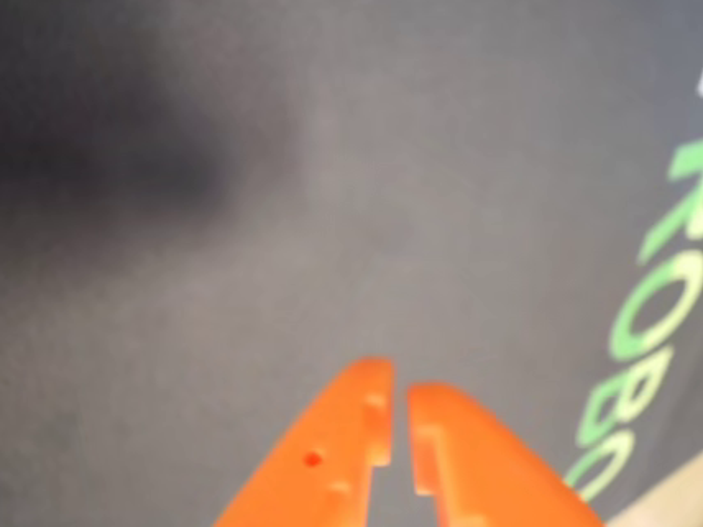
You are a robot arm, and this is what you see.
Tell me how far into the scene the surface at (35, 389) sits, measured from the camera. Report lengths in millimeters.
Around 140 mm

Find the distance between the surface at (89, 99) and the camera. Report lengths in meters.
Around 0.104 m

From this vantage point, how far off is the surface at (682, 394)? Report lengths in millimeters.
Around 378 mm

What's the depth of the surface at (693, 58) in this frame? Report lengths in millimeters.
Around 182 mm

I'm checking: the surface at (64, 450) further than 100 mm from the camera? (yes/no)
Yes

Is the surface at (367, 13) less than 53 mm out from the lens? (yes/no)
No

